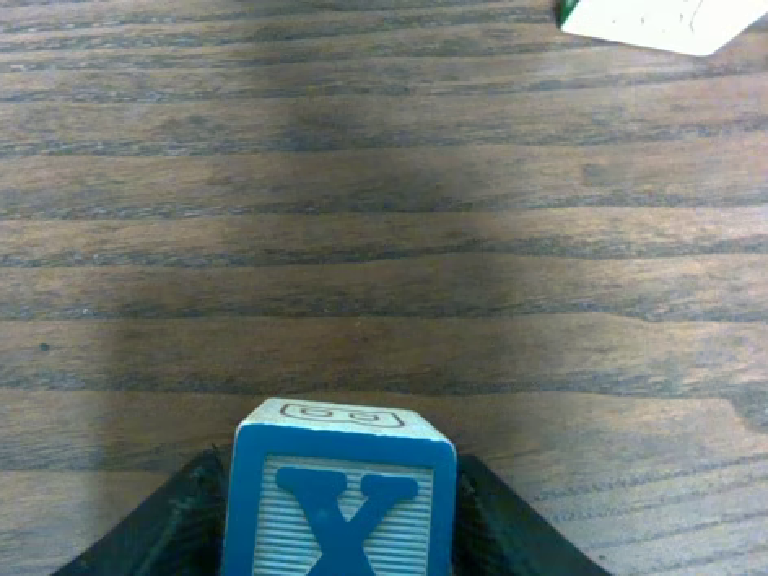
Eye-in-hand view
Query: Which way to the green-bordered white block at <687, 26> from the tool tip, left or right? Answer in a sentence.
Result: In the photo, the green-bordered white block at <687, 26> is found to the right of the gripper.
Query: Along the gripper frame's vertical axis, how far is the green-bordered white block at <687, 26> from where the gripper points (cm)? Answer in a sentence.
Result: The up/down move of the end effector in its own frame that lines it up with the green-bordered white block at <687, 26> is 7.4 cm up.
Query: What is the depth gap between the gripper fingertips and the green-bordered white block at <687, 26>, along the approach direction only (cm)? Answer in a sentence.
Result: The forward offset of the green-bordered white block at <687, 26> from the gripper's fingertips along the gripper's pointing direction is 3.9 cm.
